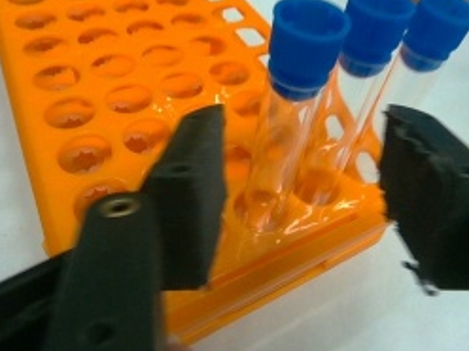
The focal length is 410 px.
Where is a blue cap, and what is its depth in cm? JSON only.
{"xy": [309, 21], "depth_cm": 8.8}
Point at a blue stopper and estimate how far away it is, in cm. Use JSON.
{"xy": [445, 16], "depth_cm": 10.7}
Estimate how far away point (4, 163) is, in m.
0.192
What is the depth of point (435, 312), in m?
0.171
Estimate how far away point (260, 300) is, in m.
0.147
